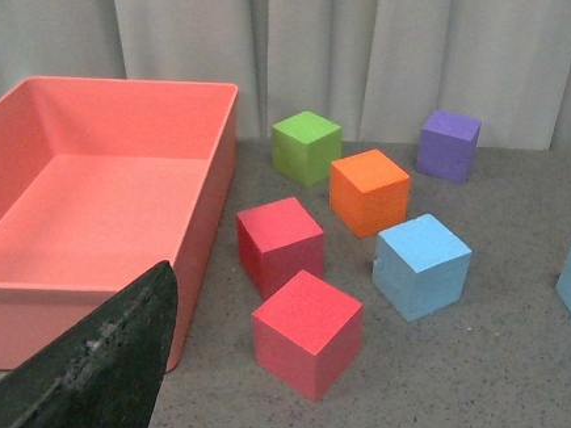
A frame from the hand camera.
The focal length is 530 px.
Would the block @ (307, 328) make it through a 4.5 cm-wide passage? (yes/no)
No.

